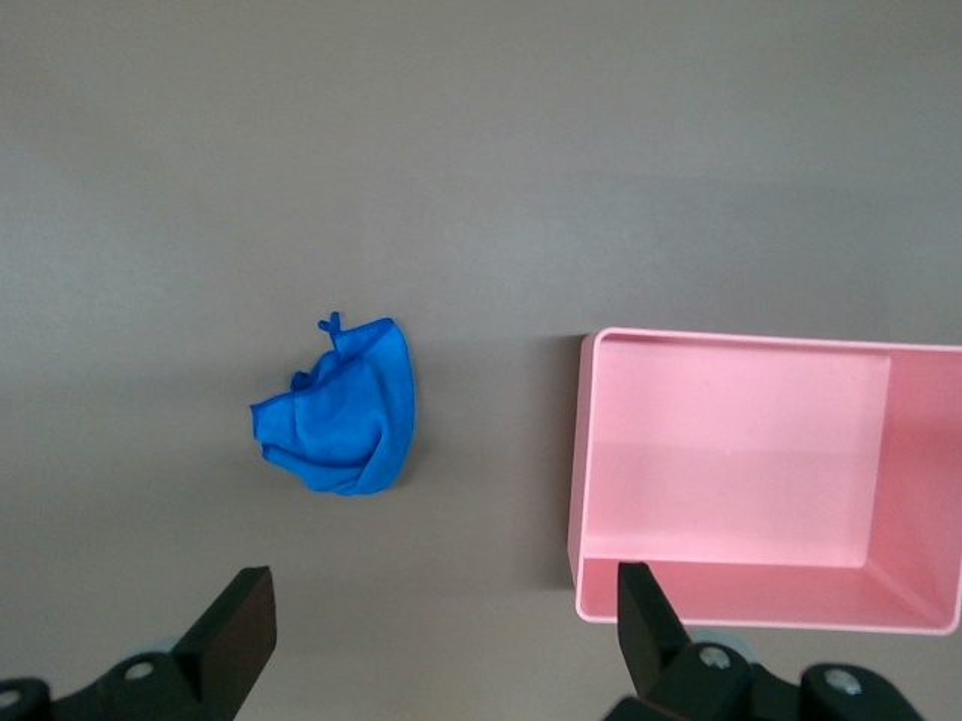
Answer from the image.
Along where the gripper points, the separation between its tips and the wad is 35.5 cm.
Looking down the gripper's axis, the fingertips are behind the pink bin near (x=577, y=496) by 34.5 cm.
The lateral offset of the wad from the gripper fingertips is 11.1 cm left.
With respect to the fingers, the pink bin is located on the right.
